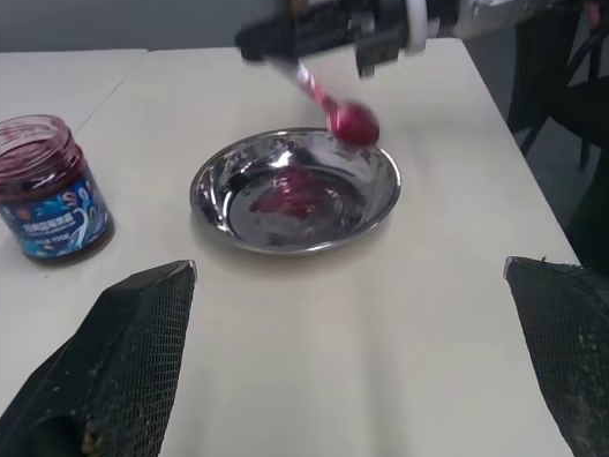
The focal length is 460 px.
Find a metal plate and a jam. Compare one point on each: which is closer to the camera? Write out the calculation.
Metal plate: pixel (285, 192), depth ≈ 32.5 cm
Jam: pixel (31, 167), depth ≈ 24.7 cm
Comparison: 24.7 < 32.5
Answer: jam
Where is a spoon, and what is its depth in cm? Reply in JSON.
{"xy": [352, 121], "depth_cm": 25.7}
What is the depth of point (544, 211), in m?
0.31
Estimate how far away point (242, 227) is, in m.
0.30
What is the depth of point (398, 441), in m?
0.20
